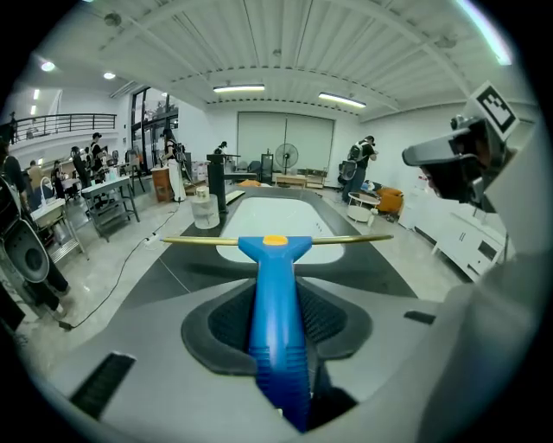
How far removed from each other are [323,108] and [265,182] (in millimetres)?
3470

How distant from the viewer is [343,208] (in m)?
2.852

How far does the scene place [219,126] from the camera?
3.904m

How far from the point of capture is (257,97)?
10.784 ft

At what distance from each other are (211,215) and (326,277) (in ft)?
1.005

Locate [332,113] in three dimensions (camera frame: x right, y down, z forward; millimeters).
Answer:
(2067, -3774, 3774)

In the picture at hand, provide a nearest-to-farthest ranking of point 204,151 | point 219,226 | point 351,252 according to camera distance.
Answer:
point 351,252 < point 219,226 < point 204,151

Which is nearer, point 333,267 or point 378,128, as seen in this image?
point 333,267

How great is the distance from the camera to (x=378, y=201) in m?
2.003

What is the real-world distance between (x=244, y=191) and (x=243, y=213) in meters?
0.220

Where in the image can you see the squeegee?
(276, 286)

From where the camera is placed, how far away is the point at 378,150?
3.316 m

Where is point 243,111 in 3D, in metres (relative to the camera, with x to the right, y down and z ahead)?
(-1.123, -3.718, 3.742)

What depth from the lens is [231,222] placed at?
36.4 cm

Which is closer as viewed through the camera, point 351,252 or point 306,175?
point 351,252

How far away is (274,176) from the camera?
4.328 m

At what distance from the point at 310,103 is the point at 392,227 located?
444.1 cm

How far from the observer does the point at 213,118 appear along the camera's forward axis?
147.68 inches
